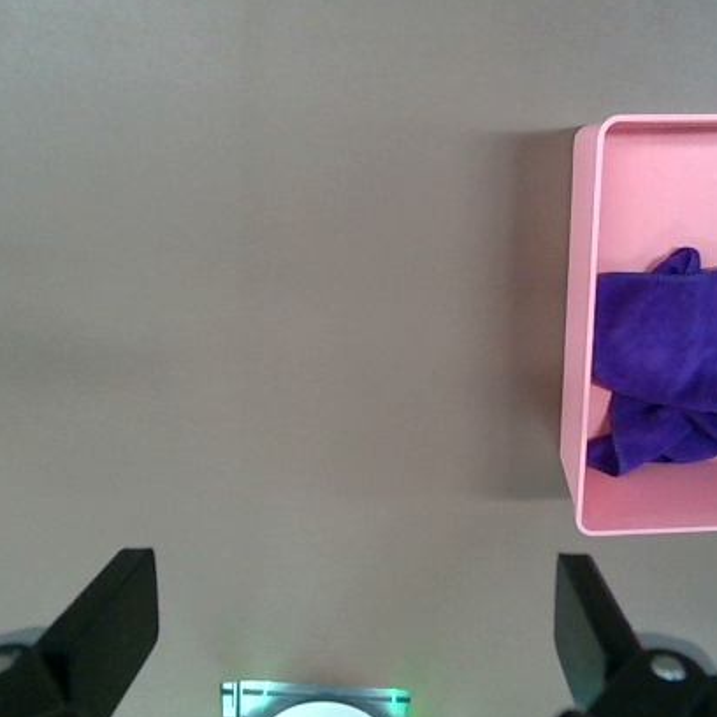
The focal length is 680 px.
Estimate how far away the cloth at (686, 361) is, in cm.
62.5
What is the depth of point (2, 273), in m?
0.57
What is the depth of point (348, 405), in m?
0.61
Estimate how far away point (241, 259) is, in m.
0.57
